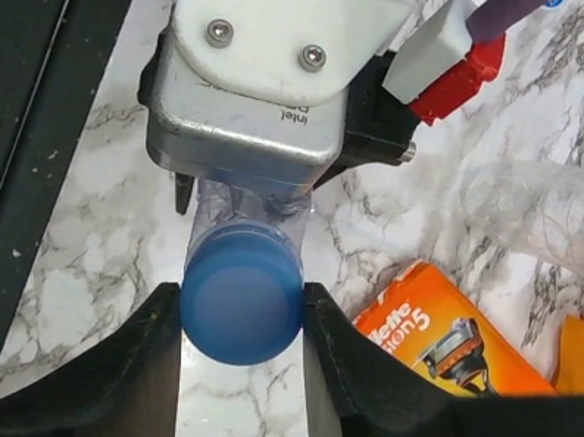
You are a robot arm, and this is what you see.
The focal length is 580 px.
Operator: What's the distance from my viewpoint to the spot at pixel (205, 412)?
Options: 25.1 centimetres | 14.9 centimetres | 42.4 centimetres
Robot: 42.4 centimetres
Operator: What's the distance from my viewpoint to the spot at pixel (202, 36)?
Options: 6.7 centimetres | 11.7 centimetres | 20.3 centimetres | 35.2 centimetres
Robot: 11.7 centimetres
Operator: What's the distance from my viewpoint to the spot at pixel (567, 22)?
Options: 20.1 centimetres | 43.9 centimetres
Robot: 43.9 centimetres
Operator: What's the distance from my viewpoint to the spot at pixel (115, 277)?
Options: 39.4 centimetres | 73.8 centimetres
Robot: 39.4 centimetres
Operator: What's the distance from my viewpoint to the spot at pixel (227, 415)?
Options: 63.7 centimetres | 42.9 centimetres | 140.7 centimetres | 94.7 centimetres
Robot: 42.9 centimetres
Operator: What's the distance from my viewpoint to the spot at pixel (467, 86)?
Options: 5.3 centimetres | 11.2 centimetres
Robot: 11.2 centimetres
